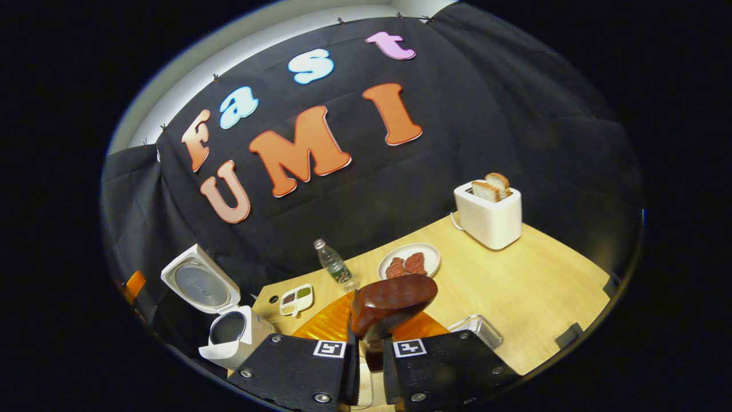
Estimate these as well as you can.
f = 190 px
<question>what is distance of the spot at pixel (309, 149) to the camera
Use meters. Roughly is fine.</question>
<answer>0.68</answer>
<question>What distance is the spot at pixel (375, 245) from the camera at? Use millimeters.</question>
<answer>838</answer>
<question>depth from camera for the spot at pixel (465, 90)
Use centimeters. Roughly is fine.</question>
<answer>59</answer>
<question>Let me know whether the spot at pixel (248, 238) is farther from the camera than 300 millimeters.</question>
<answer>Yep.</answer>
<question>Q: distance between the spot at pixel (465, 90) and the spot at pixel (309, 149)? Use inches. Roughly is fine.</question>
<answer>31</answer>
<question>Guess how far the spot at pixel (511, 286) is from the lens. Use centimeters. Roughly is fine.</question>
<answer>29</answer>
